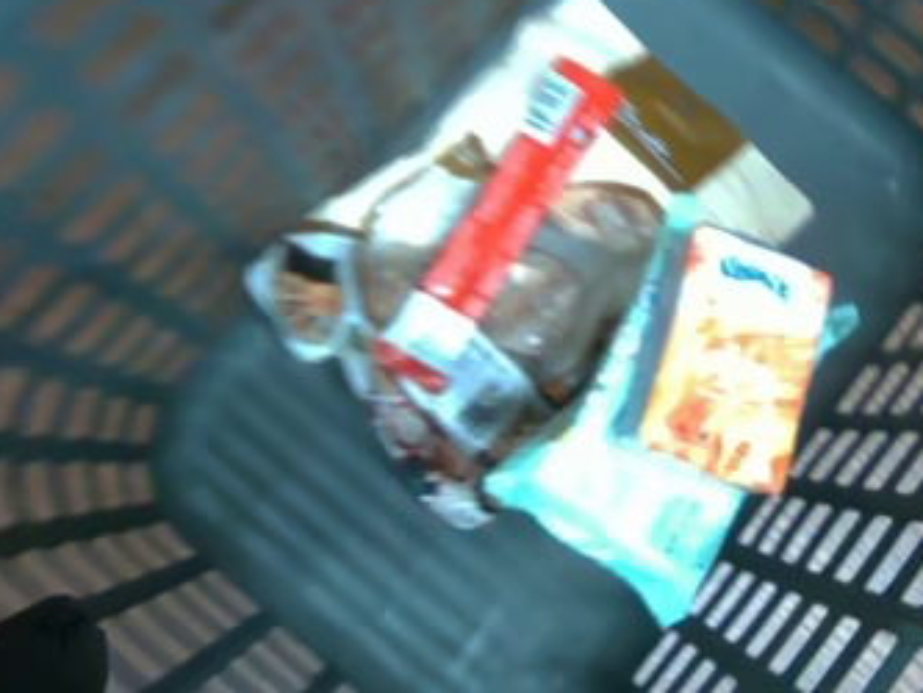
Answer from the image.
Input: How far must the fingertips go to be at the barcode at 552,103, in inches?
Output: 13.4
